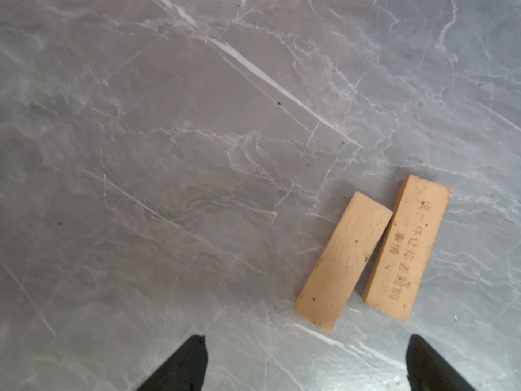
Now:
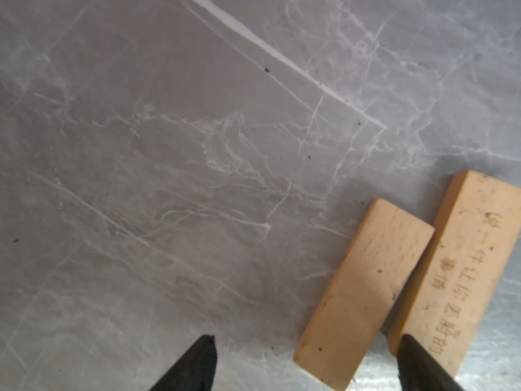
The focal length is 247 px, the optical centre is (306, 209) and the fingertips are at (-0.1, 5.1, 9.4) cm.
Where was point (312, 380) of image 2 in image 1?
[305, 331]
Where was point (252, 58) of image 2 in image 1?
[268, 94]
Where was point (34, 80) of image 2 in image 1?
[92, 98]
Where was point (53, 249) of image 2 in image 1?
[93, 230]
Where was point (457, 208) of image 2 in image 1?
[403, 199]
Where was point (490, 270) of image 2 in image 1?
[426, 240]
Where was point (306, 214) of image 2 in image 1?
[304, 205]
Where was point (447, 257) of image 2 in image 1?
[399, 231]
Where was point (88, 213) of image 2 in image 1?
[128, 202]
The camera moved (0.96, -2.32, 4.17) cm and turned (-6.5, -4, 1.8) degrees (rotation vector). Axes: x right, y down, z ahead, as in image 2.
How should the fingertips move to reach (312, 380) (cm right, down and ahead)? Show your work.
In image 1: (305, 331)
Lens distortion: small
Without the rotation = (305, 331) rotated by (6.5, 4, -1.8) degrees = (325, 298)
Shift in y = 298 - 380 = -82 px
Pixels from centre = 298 - 209 = 89 px
Depth = (focal length * move down - pixels from centre * move ahead) / shift = (247 * (-2.32) - 89 * 4.17) / (-82) = (-573.04 - 371.13) / (-82) = -944.17 / (-82) = 11.5 cm
Right of the camera: about 0.3 cm
Down from the camera: about 7.5 cm
From the fingertips = (right, down, depth) - fingertips = (0.3, 7.5, 11.5) - (-0.1, 5.1, 9.4) = (0.4, 2.4, 2.1) cm
Between the fingers? no
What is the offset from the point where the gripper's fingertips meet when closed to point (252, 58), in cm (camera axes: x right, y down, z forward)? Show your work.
In image 1: (268, 94)
Lens distortion: small
Without the rotation = (268, 94) rotated by (6.5, 4, -1.8) degrees = (279, 60)
Shift in x = 279 - 252 = 27 px
Pixels from centre = 279 - 306 = -27 px
Depth = (focal length * move right - pixels from centre * move ahead) / shift = (247 * 0.96 - (-27) * 4.17) / 27 = (237.12 - (-112.59)) / 27 = 349.71 / 27 = 13.0 cm
Right of the camera: about -2.8 cm
Down from the camera: about -7.4 cm
From the fingertips = (right, down, depth) - fingertips = (-2.8, -7.4, 13.0) - (-0.1, 5.1, 9.4) = (-2.7, -12.5, 3.6) cm
Between the fingers? no
